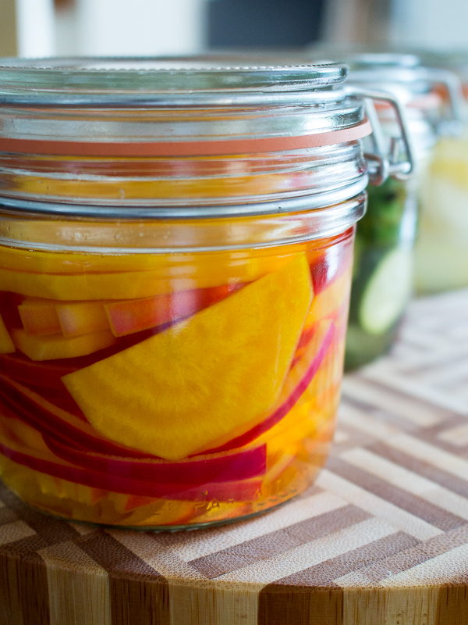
For the pink vegetable slice near (x=172, y=469) and the cucumber slice near (x=387, y=291), whose distance to the camera is larger?
[A] the cucumber slice
[B] the pink vegetable slice
A

What's the range from the camera to the sliced vegetable near (x=200, y=371)?
[A] 15.9cm
[B] 26.4cm
B

Give me the range from the camera to the metal wire bale clasp near (x=381, y=146).
[A] 18.9cm
[B] 30.8cm
B

Quick check: how far is the sliced vegetable near (x=200, y=371) from the spot at pixel (x=186, y=123)?
[A] 5.8cm
[B] 9.7cm
A

depth of the jar in background near (x=392, y=200)
[A] 54.3cm
[B] 23.8cm
[C] 35.9cm
[D] 82.2cm
C

